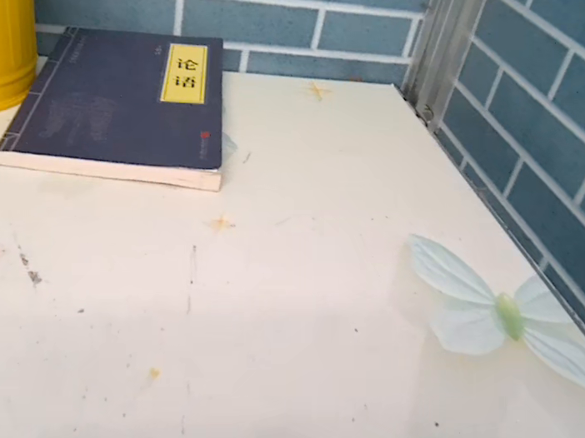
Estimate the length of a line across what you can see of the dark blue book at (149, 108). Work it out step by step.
Real span ≈ 12.9 cm
Opposite edges: (26, 99), (221, 114)
Span in pixels = √((221 - 26)² + (114 - 99)²) = 196 px
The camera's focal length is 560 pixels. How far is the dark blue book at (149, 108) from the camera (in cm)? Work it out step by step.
Depth = focal length × real span / span in pixels = 560 × 12.9 / 196 = 36.9 cm
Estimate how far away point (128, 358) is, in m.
0.24
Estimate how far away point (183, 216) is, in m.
0.32
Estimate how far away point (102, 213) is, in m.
0.31
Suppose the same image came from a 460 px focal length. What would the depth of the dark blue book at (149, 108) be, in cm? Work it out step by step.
Depth = focal length × real span / span in pixels = 460 × 12.9 / 196 = 30.3 cm
